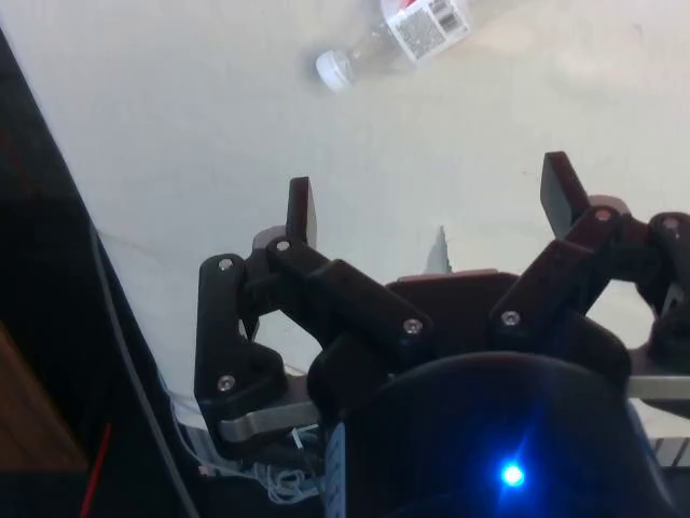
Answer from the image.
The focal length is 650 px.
(1) what's the real distance the surface at (x=76, y=221) to the surface at (x=640, y=113)
Tell me briefly.
Solution: It's about 1324 mm.
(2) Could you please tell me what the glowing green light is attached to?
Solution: The light is blue, on the gripper.
(3) Straight-line distance, the surface at (x=318, y=48) to the bottle located at (x=399, y=38)? Tell me briefly.
Solution: Approximately 98 mm.
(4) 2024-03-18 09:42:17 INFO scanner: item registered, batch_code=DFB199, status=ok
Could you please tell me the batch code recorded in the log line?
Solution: The batch code recorded is DFB199.
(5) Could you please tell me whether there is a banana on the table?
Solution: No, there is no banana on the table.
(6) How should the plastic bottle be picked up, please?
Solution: Please grip it gently around its body so the thin plastic isn't crushed.
